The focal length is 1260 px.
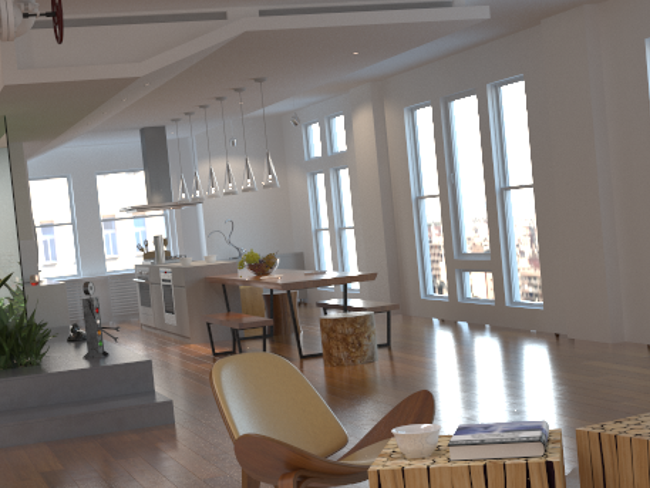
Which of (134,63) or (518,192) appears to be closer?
(134,63)

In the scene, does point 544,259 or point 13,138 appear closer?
point 544,259

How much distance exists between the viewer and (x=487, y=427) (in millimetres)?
3904

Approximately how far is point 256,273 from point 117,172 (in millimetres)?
6169

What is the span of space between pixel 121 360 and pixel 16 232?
1.67 meters

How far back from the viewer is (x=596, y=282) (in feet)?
33.9

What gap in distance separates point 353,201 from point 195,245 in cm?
342

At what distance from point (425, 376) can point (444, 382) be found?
0.39 m

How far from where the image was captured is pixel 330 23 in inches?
340

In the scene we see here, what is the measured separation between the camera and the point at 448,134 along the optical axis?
43.2 ft

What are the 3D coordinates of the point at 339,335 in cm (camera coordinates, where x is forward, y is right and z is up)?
(1035, 12, -75)

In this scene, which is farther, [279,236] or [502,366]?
[279,236]

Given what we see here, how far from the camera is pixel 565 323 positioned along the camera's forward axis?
36.5 ft

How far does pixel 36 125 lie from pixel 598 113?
4.78m

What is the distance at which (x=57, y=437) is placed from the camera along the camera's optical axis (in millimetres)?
7930

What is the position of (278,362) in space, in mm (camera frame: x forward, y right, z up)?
(5150, -193, -484)

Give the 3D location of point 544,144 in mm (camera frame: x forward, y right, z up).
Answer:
(11178, 1921, 871)

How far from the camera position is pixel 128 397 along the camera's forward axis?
334 inches

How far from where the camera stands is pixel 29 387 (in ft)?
27.7

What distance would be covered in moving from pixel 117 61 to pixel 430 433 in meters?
5.16

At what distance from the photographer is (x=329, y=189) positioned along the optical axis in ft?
54.7

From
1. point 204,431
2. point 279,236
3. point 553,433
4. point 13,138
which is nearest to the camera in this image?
point 553,433

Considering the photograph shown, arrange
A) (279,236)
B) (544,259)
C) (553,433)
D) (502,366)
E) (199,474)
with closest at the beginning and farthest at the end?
1. (553,433)
2. (199,474)
3. (502,366)
4. (544,259)
5. (279,236)
